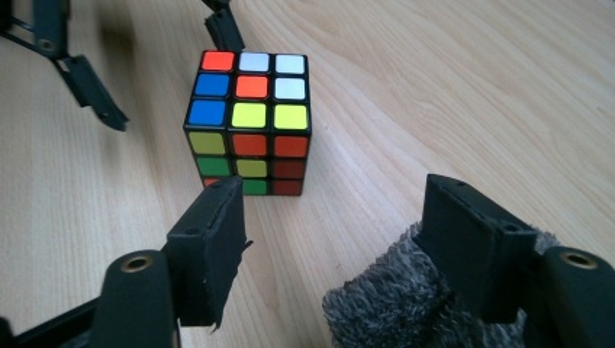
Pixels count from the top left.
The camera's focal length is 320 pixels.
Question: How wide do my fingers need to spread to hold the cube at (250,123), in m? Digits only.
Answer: 0.056

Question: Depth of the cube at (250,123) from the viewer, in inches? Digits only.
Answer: 5.5

